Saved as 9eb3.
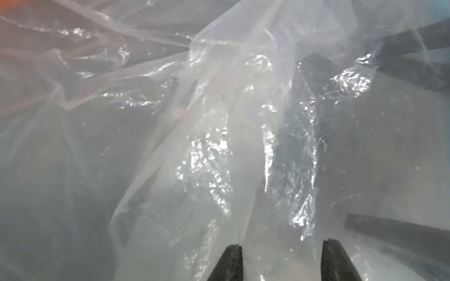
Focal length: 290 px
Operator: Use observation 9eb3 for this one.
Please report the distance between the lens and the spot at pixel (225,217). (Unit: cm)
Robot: 15.4 centimetres
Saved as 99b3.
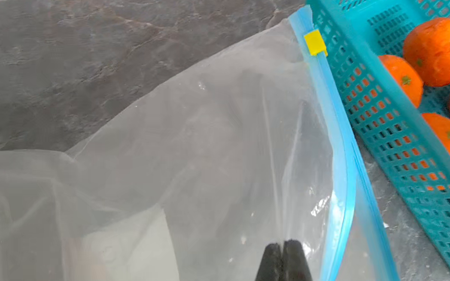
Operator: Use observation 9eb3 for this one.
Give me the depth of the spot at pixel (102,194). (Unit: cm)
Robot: 14.4 centimetres
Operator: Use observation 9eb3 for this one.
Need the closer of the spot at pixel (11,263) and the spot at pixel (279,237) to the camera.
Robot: the spot at pixel (11,263)
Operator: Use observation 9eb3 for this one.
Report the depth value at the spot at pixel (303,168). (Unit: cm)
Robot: 16.9 centimetres
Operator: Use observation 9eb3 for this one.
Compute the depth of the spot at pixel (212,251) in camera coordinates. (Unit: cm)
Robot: 15.1 centimetres
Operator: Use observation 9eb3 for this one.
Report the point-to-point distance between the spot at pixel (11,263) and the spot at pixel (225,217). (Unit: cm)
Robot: 8.2 centimetres
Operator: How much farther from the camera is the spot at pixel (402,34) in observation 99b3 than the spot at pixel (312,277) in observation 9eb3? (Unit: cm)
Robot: 16.6 centimetres
